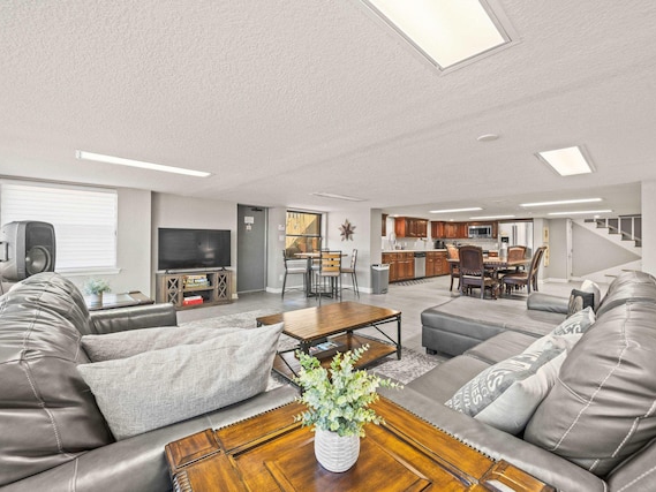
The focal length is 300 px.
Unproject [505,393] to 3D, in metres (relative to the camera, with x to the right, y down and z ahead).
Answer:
(0.60, 0.50, 1.00)

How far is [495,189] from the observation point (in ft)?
14.9

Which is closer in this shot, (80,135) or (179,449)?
(179,449)

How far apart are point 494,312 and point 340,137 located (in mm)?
2266

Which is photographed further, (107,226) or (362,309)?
(107,226)

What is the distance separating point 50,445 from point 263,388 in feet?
1.95

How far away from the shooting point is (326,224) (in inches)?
329

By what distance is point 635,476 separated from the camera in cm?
70

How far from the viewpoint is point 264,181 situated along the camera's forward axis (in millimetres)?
4166

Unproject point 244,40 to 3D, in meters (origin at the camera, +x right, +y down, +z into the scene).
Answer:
(-0.37, -0.92, 1.33)

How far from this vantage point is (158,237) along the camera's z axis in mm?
5420

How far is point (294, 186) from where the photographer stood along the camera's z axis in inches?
178

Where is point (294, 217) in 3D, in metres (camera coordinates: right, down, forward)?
(-0.87, -0.76, 7.76)

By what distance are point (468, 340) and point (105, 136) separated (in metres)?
3.63

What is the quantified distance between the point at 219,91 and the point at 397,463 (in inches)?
77.4

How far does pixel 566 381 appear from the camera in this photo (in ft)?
2.96

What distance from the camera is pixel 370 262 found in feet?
23.9

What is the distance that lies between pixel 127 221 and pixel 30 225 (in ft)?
7.14

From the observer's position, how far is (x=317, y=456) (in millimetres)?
787

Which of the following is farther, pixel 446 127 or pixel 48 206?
pixel 48 206

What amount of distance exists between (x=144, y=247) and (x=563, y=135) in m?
5.81

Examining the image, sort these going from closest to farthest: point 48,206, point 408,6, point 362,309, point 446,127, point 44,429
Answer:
point 44,429 → point 408,6 → point 446,127 → point 362,309 → point 48,206

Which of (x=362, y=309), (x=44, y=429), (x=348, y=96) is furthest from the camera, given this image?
(x=362, y=309)
